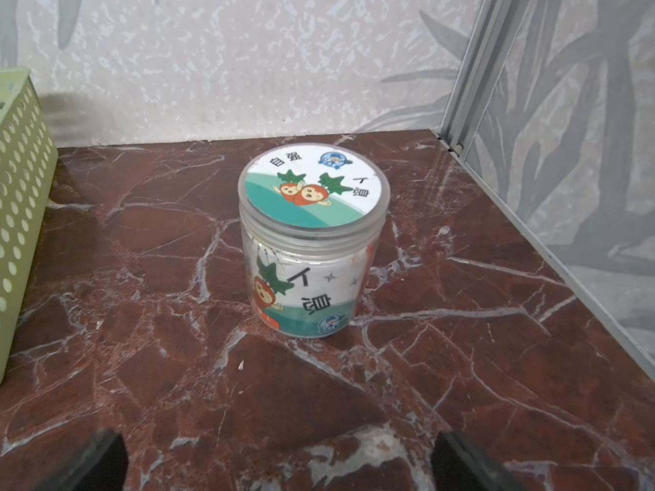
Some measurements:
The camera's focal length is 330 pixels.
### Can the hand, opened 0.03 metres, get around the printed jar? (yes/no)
No.

